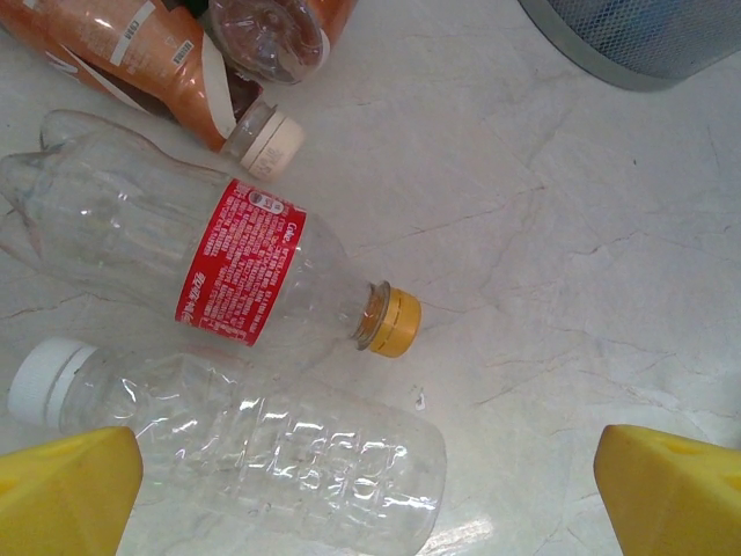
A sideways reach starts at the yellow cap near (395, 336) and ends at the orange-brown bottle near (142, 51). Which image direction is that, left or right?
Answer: left
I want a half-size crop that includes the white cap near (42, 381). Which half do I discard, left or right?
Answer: right
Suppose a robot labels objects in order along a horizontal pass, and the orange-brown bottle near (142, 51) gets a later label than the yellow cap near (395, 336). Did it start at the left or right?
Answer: right
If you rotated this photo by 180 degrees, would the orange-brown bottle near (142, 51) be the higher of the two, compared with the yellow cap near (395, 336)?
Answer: no
